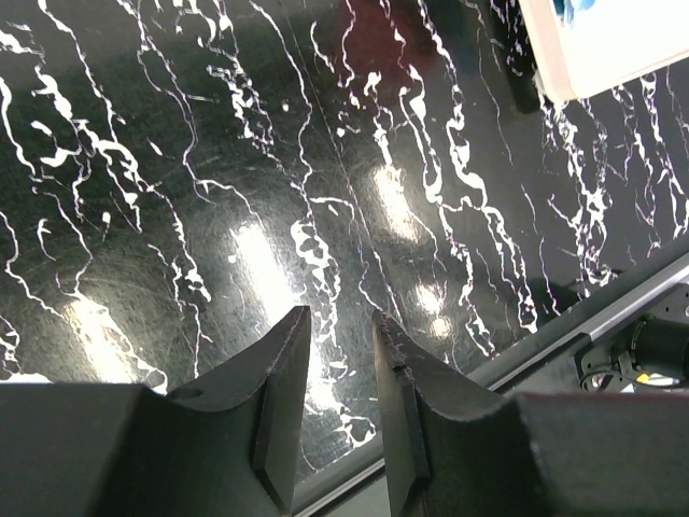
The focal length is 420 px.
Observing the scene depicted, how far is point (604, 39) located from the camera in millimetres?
415

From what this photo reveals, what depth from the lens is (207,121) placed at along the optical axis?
31.0 centimetres

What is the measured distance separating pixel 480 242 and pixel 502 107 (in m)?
0.135

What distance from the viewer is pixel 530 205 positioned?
16.87 inches

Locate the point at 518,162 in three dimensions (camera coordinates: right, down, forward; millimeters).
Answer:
(173, -101, 420)

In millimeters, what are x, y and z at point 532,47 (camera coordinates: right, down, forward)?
(188, -216, 419)

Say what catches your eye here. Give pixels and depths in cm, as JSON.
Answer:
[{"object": "table", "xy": [162, 162], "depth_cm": 30.1}]

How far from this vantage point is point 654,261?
50.6 cm

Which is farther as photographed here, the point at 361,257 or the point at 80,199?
the point at 361,257

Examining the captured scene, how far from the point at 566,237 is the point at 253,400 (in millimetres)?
463

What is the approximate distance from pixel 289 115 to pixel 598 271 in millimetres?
380

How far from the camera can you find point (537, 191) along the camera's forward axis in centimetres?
43.1

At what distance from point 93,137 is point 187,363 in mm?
173

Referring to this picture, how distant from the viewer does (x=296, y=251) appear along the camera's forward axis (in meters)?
0.341

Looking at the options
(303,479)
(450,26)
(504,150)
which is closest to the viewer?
(303,479)

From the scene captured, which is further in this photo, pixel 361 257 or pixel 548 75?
pixel 548 75

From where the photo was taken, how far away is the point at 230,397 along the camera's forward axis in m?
0.067

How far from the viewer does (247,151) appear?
0.322 m
